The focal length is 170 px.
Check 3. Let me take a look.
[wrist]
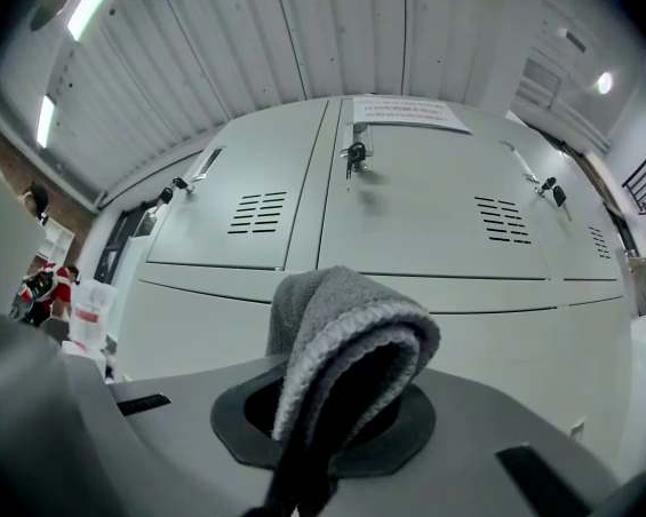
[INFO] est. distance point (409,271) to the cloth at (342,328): 11.1cm.
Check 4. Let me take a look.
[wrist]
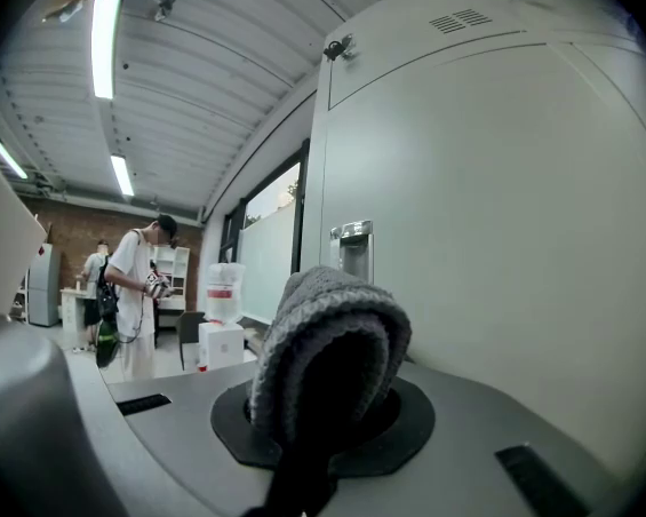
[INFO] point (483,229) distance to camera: 7.4cm.
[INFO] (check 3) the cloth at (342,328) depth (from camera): 4.8cm.
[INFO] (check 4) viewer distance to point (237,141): 184.2cm.
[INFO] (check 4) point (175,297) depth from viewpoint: 306.9cm.
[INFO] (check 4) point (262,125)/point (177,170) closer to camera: Point (262,125).
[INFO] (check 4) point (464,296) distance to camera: 7.6cm.
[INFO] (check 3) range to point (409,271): 13.6cm.
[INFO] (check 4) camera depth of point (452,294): 8.1cm.
